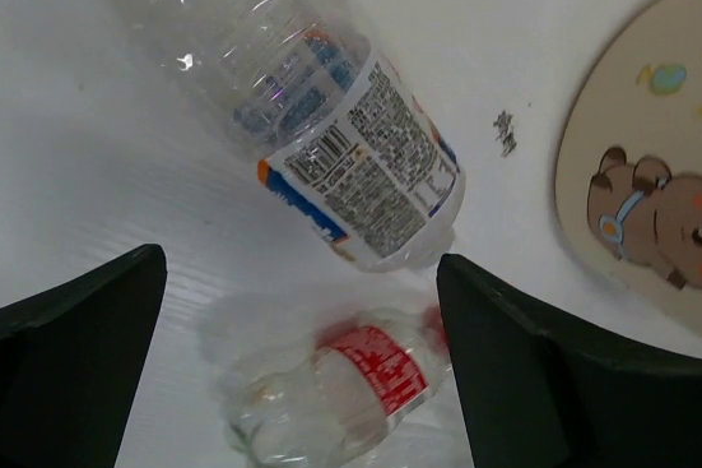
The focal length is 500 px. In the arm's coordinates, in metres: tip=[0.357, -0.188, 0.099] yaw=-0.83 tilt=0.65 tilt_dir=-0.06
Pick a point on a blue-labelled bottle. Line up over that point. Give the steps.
Blue-labelled bottle: at (333, 137)
Spot straight below the gripper: (211, 165)
Gap right in the picture ≈ 0.023 m
Gap up in the picture ≈ 0.029 m
Picture right, in the arm's axes = (cos(yaw), sin(yaw)) = (cos(-0.83), sin(-0.83)) = (0.675, -0.738)
Picture up, in the arm's axes = (-sin(yaw), cos(yaw)) = (0.738, 0.675)
Move = gap right × picture right + gap up × picture up = 0.023 × (0.675, -0.738) + 0.029 × (0.738, 0.675) = (0.037, 0.003) m
Goal = tip + move = (0.357, -0.188) + (0.037, 0.003) = (0.394, -0.185) m
Length of the move = √(0.037² + 0.003²) = 0.037 m
Lined up before moving (within 0.02 m)? 0.037 ≥ 0.02, so no
